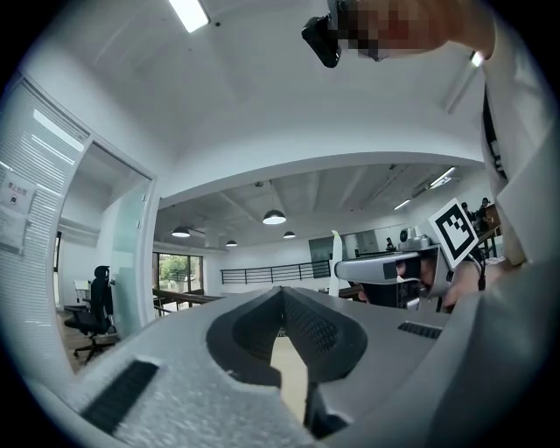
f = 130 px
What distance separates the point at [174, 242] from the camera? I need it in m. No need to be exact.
3.81 meters
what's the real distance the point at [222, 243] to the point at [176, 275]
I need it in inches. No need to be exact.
104 inches
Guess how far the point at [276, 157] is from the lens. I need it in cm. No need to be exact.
119 centimeters
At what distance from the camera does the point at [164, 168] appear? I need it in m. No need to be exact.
1.38 meters
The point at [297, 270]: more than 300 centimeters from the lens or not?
yes
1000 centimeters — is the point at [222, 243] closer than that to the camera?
yes
